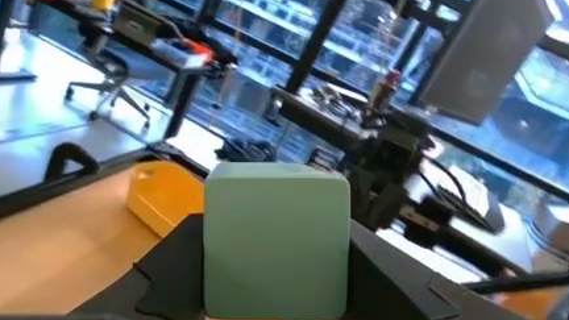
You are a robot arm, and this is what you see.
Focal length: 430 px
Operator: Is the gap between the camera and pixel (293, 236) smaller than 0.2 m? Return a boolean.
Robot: true
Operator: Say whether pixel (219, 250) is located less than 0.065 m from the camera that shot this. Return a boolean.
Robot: false
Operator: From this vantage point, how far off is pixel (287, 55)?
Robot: 3.48 m
